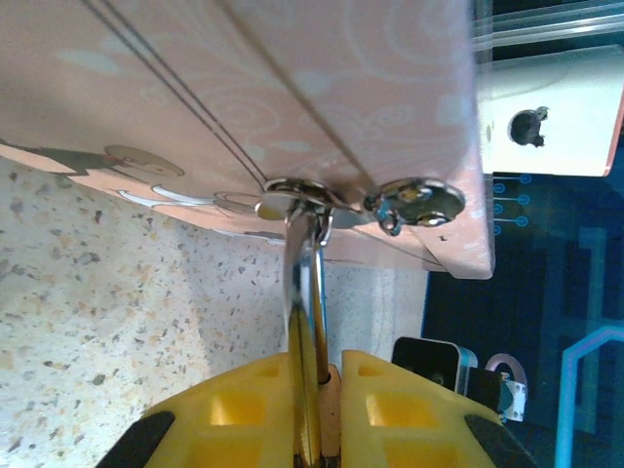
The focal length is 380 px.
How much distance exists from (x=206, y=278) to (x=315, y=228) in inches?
3.85

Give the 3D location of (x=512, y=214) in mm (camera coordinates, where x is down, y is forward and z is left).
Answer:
(-33, 630, -335)

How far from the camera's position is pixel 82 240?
0.103m

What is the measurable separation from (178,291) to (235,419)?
2.93 inches

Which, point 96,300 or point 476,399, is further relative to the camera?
point 476,399

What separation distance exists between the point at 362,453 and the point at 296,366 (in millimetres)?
17

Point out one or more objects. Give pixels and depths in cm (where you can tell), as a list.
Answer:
- clasp (292, 190): 6.2 cm
- silver shackle (302, 283)

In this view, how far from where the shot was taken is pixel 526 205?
623mm

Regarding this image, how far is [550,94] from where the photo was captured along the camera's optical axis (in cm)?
40.6

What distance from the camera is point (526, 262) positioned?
608 mm

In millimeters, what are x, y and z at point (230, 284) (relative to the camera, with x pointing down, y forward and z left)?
(22, 162, 35)

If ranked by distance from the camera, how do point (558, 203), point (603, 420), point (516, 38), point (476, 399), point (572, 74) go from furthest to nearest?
point (516, 38), point (558, 203), point (603, 420), point (572, 74), point (476, 399)

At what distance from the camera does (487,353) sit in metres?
0.607

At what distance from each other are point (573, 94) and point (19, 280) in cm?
48.8

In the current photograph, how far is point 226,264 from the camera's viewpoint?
0.522 ft

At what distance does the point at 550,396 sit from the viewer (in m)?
0.560

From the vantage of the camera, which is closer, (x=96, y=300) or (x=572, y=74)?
(x=96, y=300)

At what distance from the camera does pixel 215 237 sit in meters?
0.152
